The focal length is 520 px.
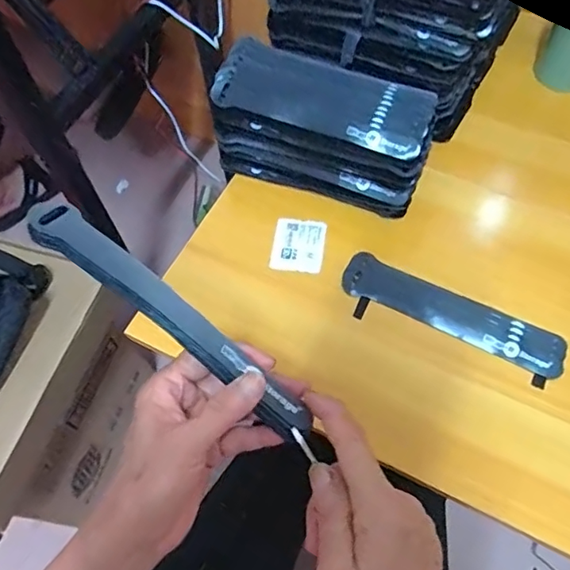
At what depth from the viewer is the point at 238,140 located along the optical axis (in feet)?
1.737

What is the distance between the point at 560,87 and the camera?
0.604 m

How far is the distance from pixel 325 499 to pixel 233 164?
378mm

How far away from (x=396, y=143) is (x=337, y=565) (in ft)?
1.137

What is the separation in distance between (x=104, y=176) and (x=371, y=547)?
107.4cm

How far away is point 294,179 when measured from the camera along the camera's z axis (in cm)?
54.7

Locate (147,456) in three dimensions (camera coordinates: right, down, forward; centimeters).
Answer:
(-7.2, 8.9, 27.3)

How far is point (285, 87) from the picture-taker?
500mm

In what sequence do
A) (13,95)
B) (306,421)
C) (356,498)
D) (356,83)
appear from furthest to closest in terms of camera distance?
1. (13,95)
2. (356,83)
3. (306,421)
4. (356,498)

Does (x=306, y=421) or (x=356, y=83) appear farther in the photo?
(x=356, y=83)

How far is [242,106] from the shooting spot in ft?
1.608

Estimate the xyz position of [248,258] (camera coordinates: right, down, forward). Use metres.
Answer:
(-0.035, -0.026, 0.509)

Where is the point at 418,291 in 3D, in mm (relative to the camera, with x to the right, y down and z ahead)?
(125, 6, 490)

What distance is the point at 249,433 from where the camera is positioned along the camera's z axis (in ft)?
1.035

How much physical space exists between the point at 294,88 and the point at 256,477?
383 mm

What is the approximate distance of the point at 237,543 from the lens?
50.9 cm

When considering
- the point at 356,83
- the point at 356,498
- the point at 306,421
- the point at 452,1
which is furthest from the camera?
the point at 356,83

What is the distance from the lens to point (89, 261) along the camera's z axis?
0.990ft

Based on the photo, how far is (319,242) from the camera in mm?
520

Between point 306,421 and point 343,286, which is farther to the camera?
point 343,286

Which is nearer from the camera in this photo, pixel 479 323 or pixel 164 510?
pixel 164 510

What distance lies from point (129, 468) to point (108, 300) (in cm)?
43.4

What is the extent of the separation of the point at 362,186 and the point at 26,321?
43.5 centimetres
